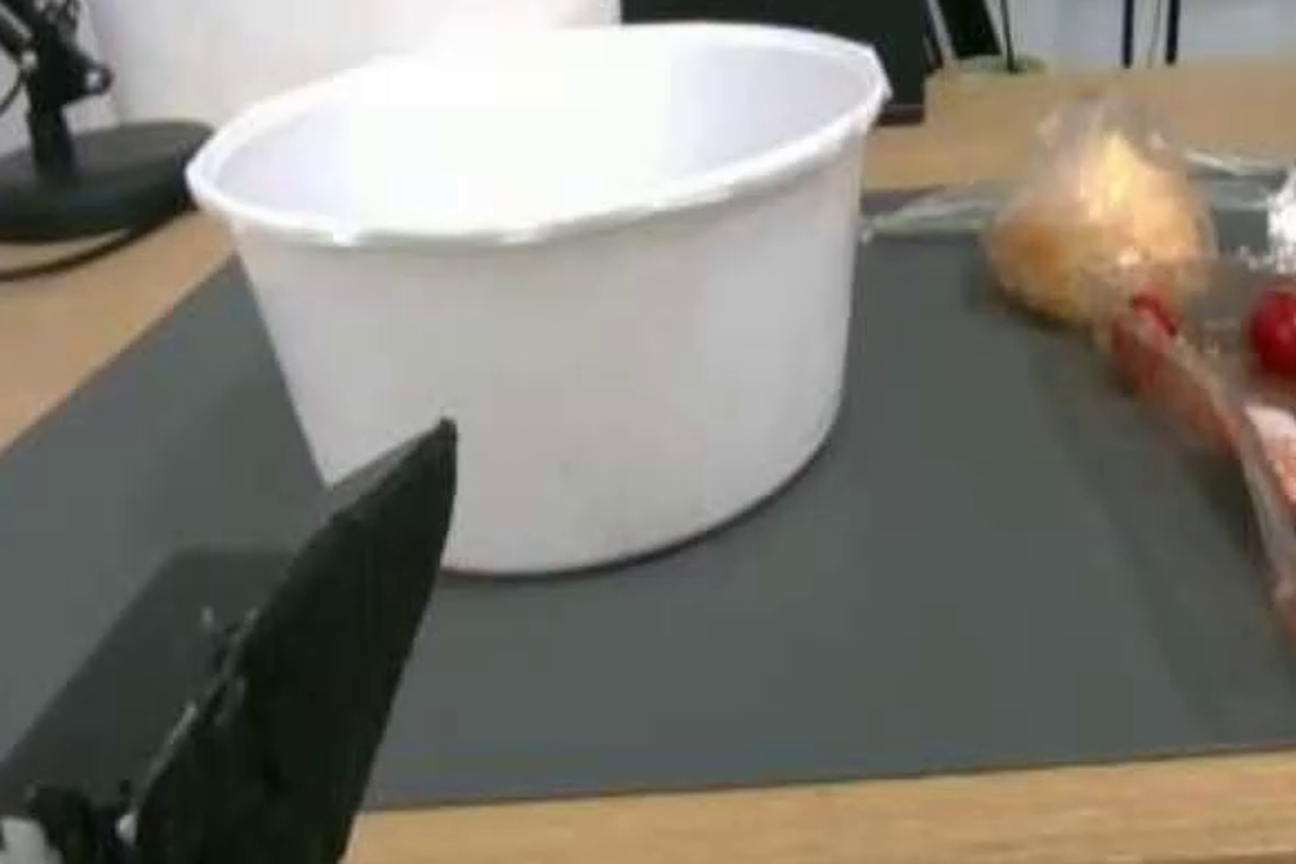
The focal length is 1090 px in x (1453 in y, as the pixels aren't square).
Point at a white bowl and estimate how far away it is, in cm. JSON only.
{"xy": [572, 240], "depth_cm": 28.7}
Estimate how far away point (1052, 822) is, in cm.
25.5
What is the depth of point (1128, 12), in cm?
258.7
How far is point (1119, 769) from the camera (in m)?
0.27
